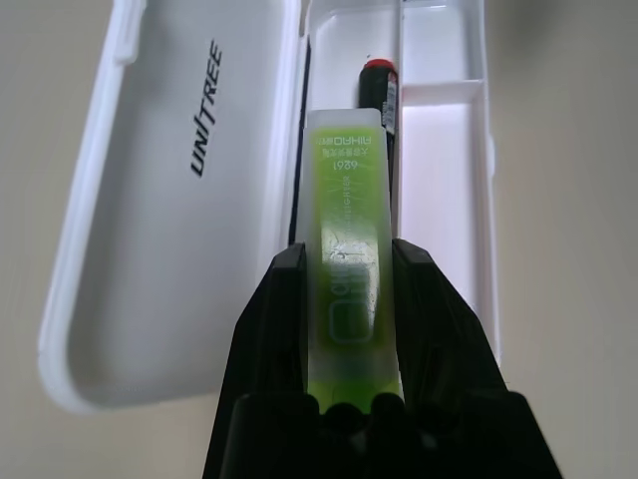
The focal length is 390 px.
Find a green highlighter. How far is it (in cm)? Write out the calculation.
Position in the image: (351, 239)
Endpoints: (307, 262), (391, 258)
Apparent size = √((391 − 307)² + (262 − 258)²) = 84 px
Physical size ≈ 2.2 cm
Distance from the camera = focal length × physical size ÷ apparent size = 390 × 2.2 ÷ 84 = 10.2 cm
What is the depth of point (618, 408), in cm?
14.4
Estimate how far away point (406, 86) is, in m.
0.185
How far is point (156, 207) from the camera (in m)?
0.116
